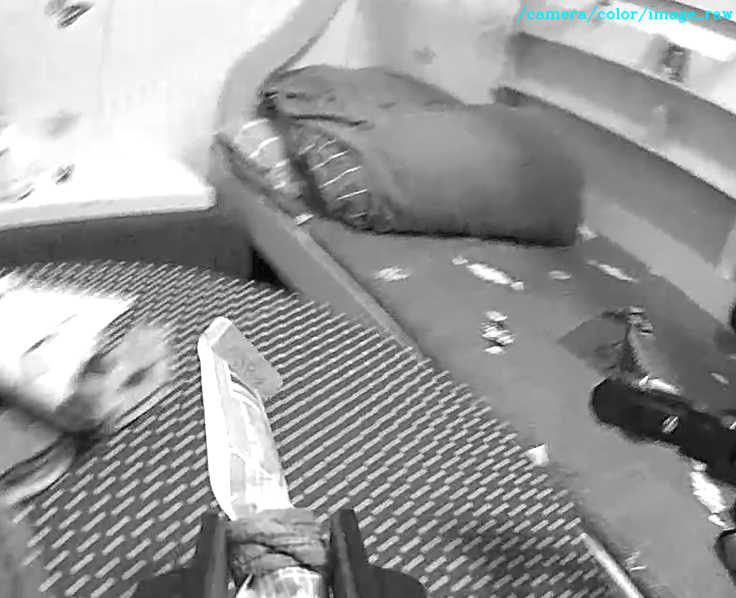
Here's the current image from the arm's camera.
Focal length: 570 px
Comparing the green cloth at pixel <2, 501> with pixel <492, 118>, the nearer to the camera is the green cloth at pixel <2, 501>.
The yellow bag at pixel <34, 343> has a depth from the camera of 0.23 meters.
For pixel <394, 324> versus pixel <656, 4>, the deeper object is pixel <656, 4>.
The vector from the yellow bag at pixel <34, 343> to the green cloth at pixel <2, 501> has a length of 0.08 meters.
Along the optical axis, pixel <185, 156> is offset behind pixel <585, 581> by 1.42 meters.
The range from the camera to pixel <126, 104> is 1.50 meters.
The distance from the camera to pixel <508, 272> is 1.38 meters.
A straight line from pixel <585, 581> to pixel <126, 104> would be 1.65 meters long.
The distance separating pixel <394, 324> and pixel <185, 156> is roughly 1.00 meters.
